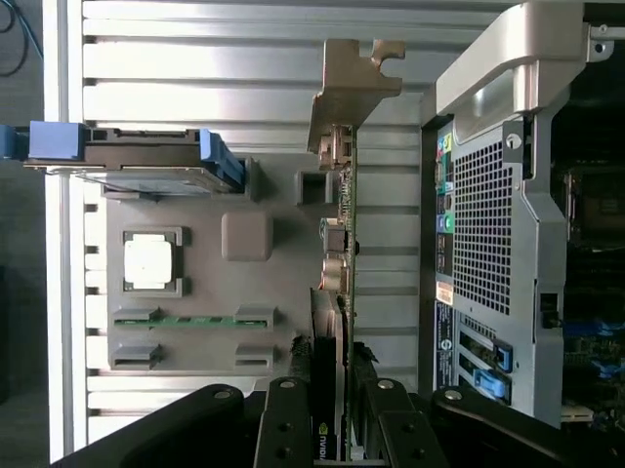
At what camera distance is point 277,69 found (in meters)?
0.37

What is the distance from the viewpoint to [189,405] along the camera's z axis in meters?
0.09

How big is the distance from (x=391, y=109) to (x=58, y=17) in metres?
0.33

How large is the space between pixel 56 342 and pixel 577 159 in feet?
1.74

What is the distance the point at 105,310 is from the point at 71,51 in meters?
0.25

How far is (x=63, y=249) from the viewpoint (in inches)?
14.50

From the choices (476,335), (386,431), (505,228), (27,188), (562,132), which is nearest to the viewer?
(386,431)

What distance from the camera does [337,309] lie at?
0.472 ft

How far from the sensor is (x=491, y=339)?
0.830 feet

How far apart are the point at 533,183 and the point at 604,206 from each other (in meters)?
0.20

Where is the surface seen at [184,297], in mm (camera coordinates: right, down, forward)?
(-121, 56, 363)

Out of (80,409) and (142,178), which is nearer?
(142,178)

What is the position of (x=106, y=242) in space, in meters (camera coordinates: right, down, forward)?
(-0.194, 0.004, 0.361)

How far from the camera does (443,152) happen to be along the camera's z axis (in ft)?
1.13

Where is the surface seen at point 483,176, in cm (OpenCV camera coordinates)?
(12.2, -4.4, 27.0)

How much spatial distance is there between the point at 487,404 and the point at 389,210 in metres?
0.29

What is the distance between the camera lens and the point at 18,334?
123.0cm

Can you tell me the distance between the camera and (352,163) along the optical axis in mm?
135

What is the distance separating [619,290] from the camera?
1.190ft

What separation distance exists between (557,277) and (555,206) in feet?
0.13

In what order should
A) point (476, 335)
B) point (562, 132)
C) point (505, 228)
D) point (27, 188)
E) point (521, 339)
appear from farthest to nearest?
point (27, 188) → point (562, 132) → point (476, 335) → point (505, 228) → point (521, 339)

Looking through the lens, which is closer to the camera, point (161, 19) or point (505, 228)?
point (505, 228)

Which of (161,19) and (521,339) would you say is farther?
(161,19)
